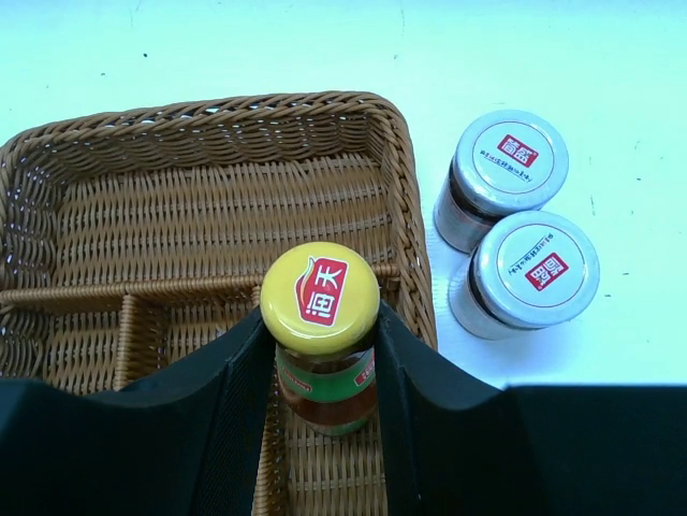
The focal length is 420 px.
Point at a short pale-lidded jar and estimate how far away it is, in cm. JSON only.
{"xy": [530, 276], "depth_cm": 21.4}
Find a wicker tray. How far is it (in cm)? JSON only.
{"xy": [146, 219], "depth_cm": 33.2}
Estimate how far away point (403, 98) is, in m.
0.35
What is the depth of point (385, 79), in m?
0.35
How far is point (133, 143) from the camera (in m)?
0.31
